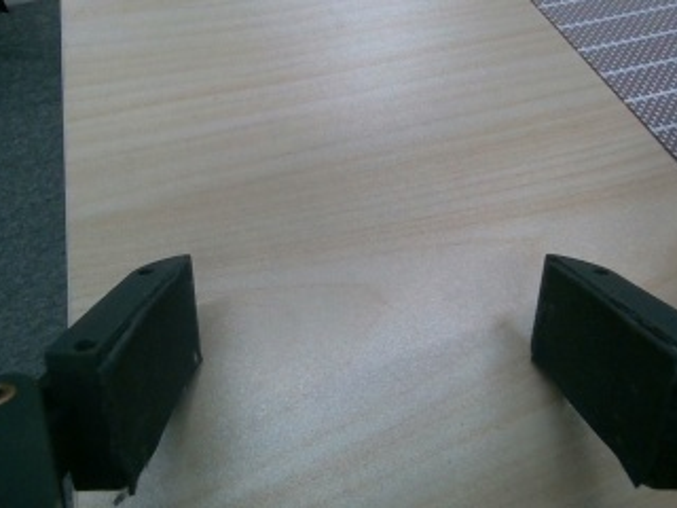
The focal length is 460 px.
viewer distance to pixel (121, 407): 6.0 centimeters
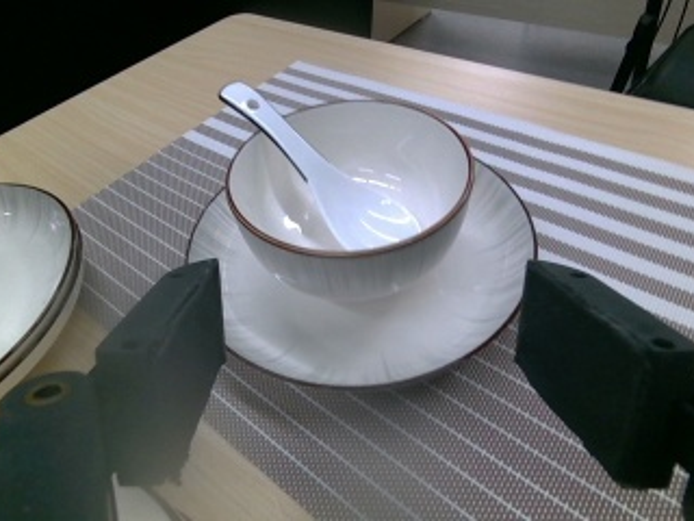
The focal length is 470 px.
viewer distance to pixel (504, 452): 20.0 centimeters
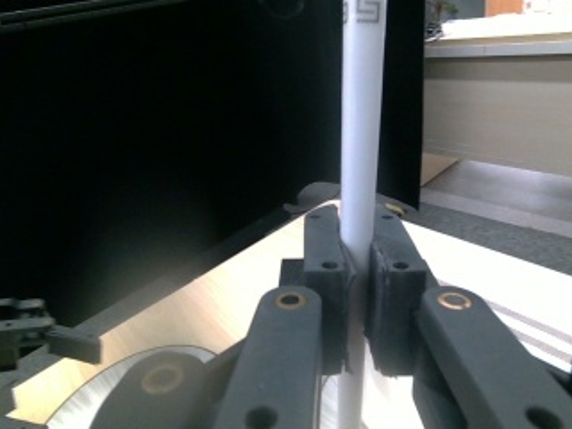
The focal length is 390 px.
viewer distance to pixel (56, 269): 124.0 centimeters
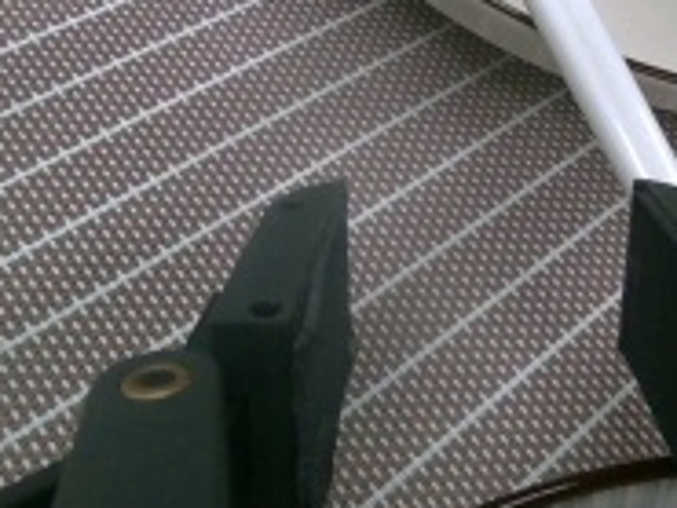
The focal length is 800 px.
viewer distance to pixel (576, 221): 14.4 centimeters
